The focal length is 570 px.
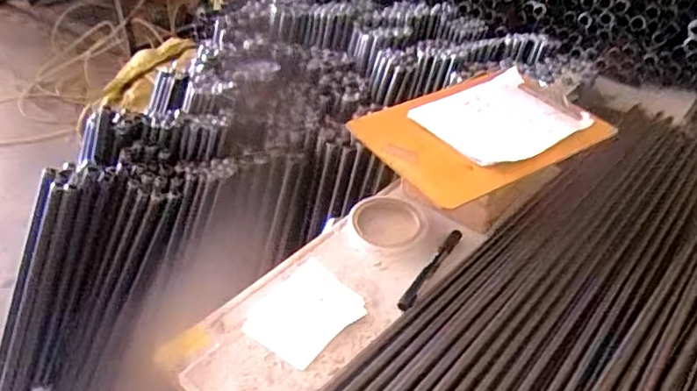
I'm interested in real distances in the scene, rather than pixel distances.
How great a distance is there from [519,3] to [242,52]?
554 millimetres

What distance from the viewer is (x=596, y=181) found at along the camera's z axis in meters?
0.791

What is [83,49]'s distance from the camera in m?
2.407

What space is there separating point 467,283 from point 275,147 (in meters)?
0.464

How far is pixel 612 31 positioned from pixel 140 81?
1.411 m

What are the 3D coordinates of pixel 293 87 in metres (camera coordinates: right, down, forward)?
(-0.105, -0.208, 1.093)

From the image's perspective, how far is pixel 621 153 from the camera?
83.9 centimetres

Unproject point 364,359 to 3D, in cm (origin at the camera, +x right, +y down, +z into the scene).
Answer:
(1.6, 16.4, 57.1)

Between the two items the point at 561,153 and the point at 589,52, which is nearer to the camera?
the point at 561,153

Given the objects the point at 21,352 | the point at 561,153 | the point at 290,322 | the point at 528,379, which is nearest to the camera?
the point at 528,379

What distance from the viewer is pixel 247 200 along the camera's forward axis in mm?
953

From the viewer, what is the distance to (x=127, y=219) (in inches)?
34.74

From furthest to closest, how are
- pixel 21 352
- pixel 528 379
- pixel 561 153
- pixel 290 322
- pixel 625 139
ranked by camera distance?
1. pixel 21 352
2. pixel 625 139
3. pixel 561 153
4. pixel 290 322
5. pixel 528 379

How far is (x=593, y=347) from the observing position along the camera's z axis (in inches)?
22.37

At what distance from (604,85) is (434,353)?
696 mm

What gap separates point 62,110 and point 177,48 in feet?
2.550

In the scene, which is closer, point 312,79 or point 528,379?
point 528,379

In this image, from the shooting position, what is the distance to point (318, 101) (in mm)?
1079

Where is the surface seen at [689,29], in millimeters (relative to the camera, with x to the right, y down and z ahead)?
(545, -266, 909)

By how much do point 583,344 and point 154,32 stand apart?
2034 mm

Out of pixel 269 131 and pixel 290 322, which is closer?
pixel 290 322

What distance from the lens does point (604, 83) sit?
103.1cm

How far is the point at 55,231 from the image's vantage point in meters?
0.886
